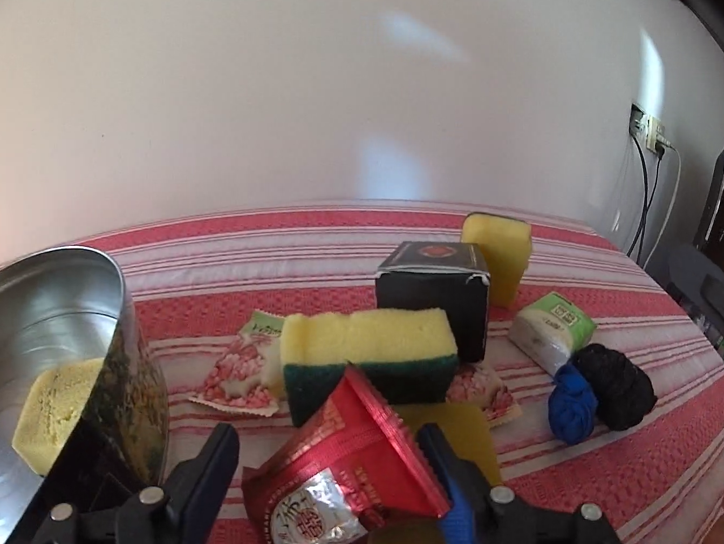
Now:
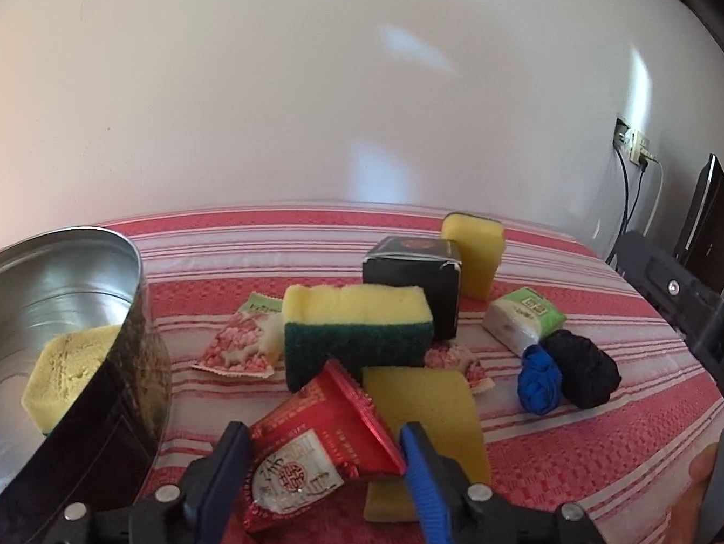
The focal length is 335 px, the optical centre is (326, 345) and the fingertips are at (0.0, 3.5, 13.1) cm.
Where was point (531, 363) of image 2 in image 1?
[564, 386]
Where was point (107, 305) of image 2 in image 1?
[101, 327]
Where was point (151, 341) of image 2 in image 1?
[140, 380]
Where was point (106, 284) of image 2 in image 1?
[99, 304]
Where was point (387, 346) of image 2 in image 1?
[405, 385]
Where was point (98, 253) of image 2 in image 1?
[89, 272]
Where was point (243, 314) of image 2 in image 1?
[244, 337]
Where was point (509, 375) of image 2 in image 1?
[538, 395]
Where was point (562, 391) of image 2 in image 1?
[597, 415]
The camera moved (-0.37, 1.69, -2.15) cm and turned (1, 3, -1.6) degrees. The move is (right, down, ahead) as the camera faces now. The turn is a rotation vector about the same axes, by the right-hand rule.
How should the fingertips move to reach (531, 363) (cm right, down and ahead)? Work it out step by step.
In image 1: (564, 386)
Lens distortion: too large to triangulate
Depth ≈ 16.7 cm
Right of the camera ≈ 11.8 cm
Down from the camera ≈ 1.1 cm
From the fingertips = (right, down, depth) - fingertips = (11.8, 1.1, 16.7) - (0.0, 3.5, 13.1) = (11.8, -2.4, 3.6) cm
Between the fingers? no
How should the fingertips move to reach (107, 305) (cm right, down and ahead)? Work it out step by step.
In image 1: (101, 327)
Lens distortion: noticeable, but triangulation still works here
With the camera's turn undone = (101, 327) rotated by (-1, -3, 1.6) degrees = (75, 326)
Shift in x = 75 - 107 = -32 px
Pixels from centre = 75 - 326 = -251 px
Depth = (focal length * move right - pixels from centre * move ahead) / shift = (335 * (-0.37) - (-251) * (-2.15)) / (-32) = (-123.95 - 539.65) / (-32) = -663.6 / (-32) = 20.7 cm
Right of the camera ≈ -16.1 cm
Down from the camera ≈ -2.9 cm
From the fingertips = (right, down, depth) - fingertips = (-16.1, -2.9, 20.7) - (0.0, 3.5, 13.1) = (-16.1, -6.4, 7.6) cm
Between the fingers? no
